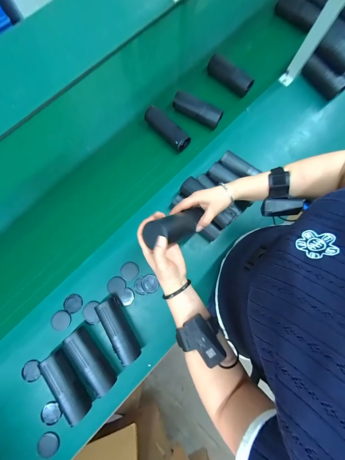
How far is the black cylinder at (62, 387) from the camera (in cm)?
47.3
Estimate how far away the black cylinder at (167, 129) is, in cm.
60.4
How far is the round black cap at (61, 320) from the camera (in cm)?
51.9
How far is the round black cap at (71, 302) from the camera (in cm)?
52.8
